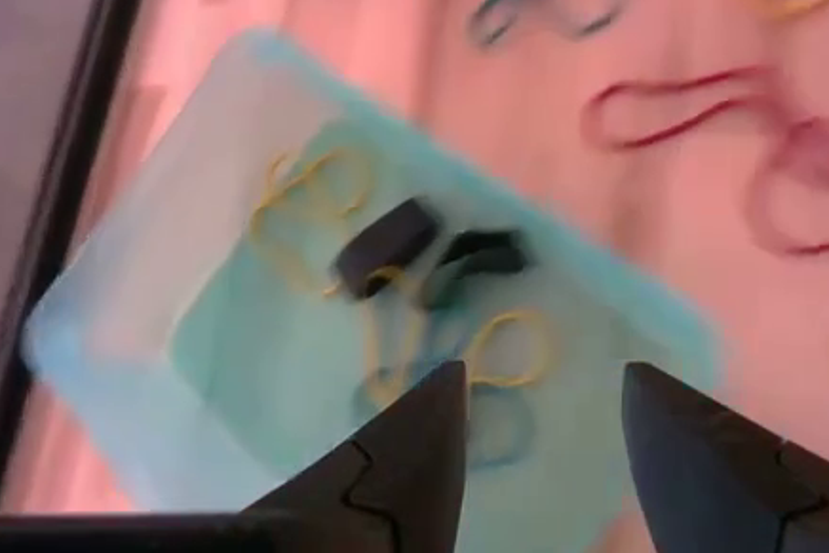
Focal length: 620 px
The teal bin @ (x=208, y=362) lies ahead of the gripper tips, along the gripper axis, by 19.5 cm.
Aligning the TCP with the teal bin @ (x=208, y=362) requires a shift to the left.
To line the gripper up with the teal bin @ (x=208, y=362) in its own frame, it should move 16.1 cm left and 9.7 cm down.
